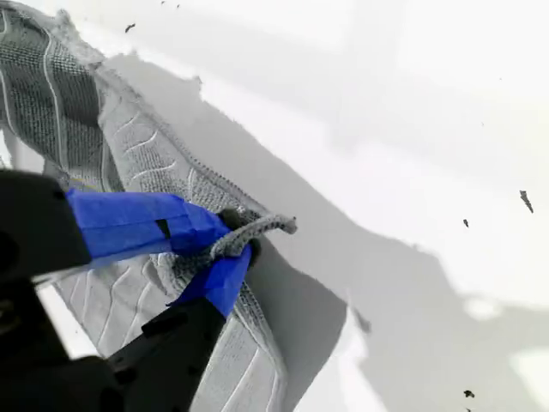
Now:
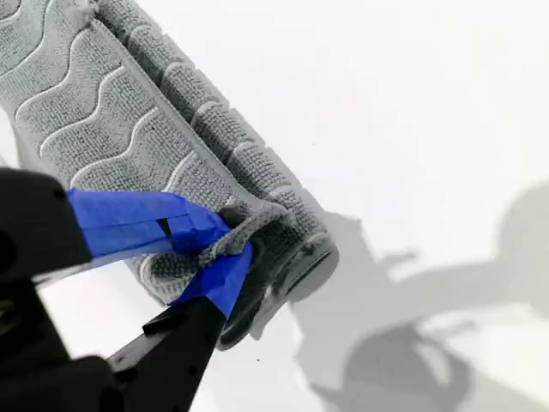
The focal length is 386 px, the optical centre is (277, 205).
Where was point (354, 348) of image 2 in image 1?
out of view
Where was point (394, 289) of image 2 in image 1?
out of view
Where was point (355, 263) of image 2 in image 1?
out of view
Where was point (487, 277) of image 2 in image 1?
out of view
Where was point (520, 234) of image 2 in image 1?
out of view
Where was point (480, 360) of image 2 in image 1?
out of view
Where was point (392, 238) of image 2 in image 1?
out of view
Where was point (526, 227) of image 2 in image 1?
out of view
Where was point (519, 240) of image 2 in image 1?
out of view
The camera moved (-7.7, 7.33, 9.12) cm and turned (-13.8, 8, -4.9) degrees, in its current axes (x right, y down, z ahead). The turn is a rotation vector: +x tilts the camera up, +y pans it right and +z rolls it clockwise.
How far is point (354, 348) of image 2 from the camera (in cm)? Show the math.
Same point in image 1: out of view, so can't triangulate
Depth ≈ 18.4 cm
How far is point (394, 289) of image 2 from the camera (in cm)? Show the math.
Same point in image 1: out of view, so can't triangulate
Depth ≈ 16.8 cm
